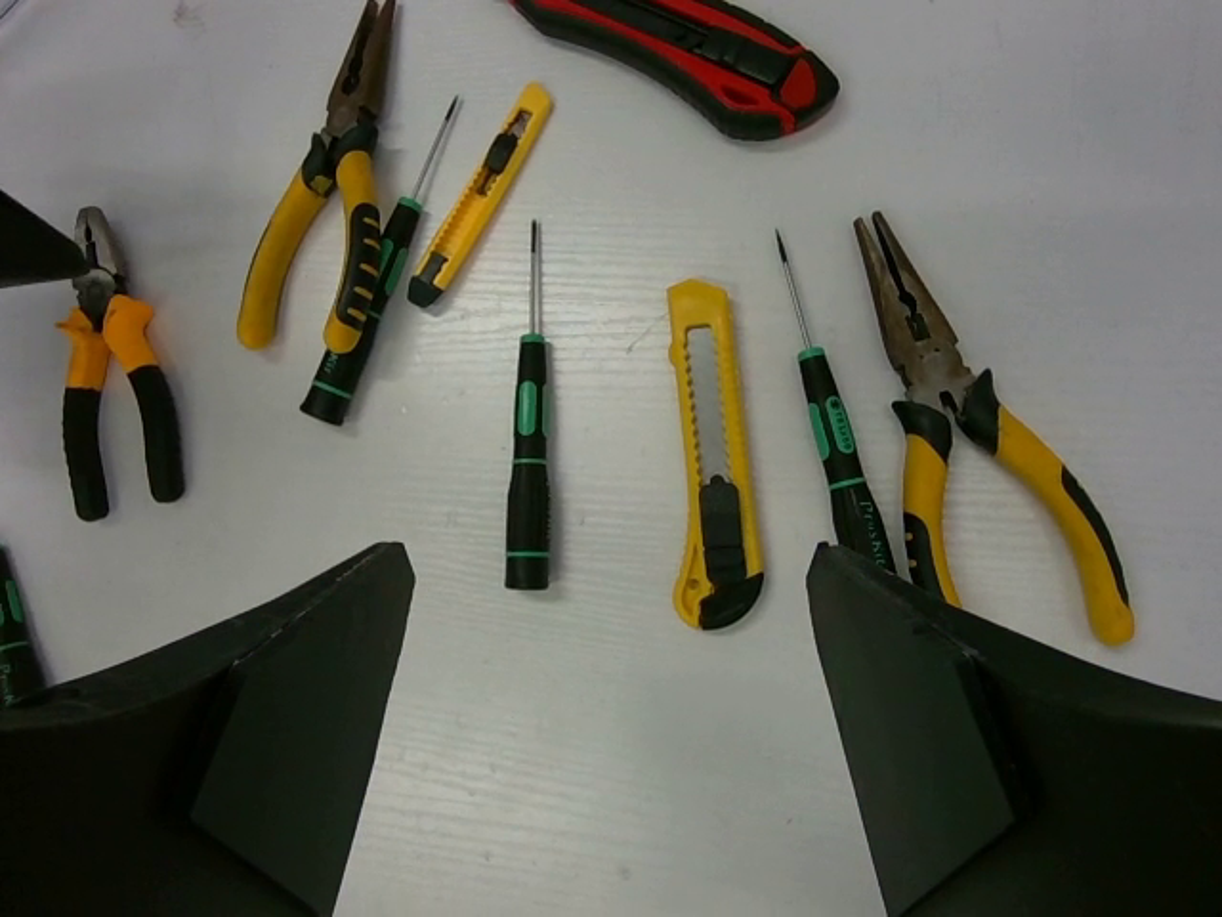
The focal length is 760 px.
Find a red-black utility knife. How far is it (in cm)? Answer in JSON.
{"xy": [749, 77], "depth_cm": 26.9}
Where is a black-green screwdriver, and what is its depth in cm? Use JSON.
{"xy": [854, 511], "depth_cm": 25.3}
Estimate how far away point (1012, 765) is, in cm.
7.2
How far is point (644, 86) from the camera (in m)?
0.29
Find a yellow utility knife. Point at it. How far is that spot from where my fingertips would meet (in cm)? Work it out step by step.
Where the fingertips would meet: at (604, 561), depth ≈ 14.9 cm
Yellow utility knife: at (718, 583), depth ≈ 26.4 cm
Forward = object depth − fingertip depth = 26.4 − 14.9 = 11.5 cm
Right of the fingertips ≈ 4.0 cm
Down from the fingertips ≈ 2.4 cm
Total distance = √(forward² + right² + down²) = √(11.5² + 4.0² + 2.4²) = 12.4 cm
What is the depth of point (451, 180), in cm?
31.0
